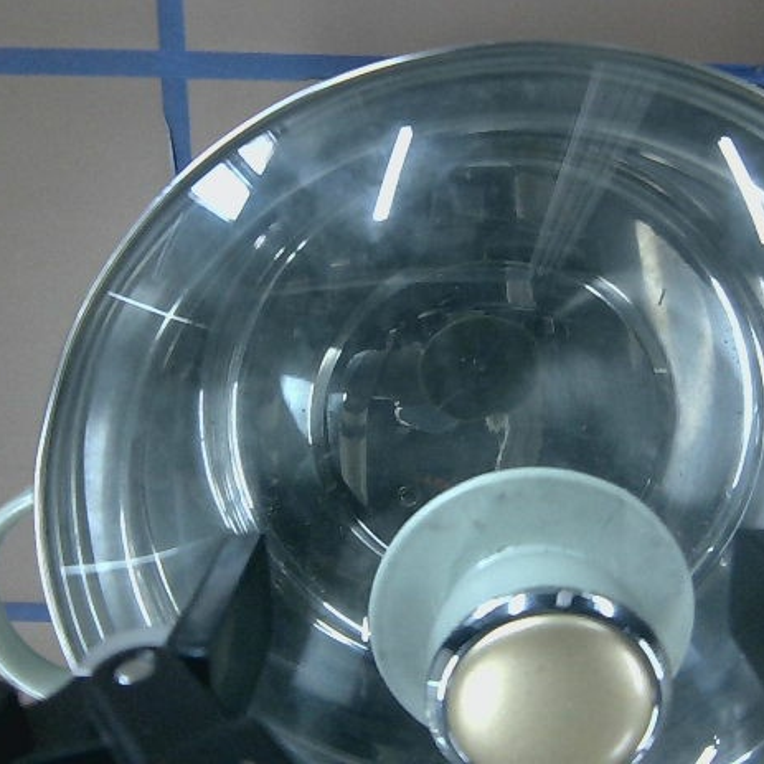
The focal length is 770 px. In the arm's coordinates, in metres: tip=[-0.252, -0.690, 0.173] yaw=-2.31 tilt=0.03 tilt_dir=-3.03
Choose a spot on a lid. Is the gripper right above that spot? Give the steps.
Lid: at (735, 327)
Where the gripper would land: (498, 552)
Gap right in the picture ≈ 0.083 m
Gap up in the picture ≈ 0.029 m
Picture right, in the arm's axes = (cos(yaw), sin(yaw)) = (cos(-2.31), sin(-2.31)) = (-0.674, -0.739)
Picture up, in the arm's axes = (-sin(yaw), cos(yaw)) = (0.739, -0.674)
Move = gap right × picture right + gap up × picture up = 0.083 × (-0.674, -0.739) + 0.029 × (0.739, -0.674) = (-0.035, -0.081) m
New position = tip + move = (-0.252, -0.690) + (-0.035, -0.081) = (-0.287, -0.771) m
Distance to move = √((-0.035)² + (-0.081)²) = 0.088 m
Lined up (within 0.02 m)? 0.088 ≥ 0.02, so no
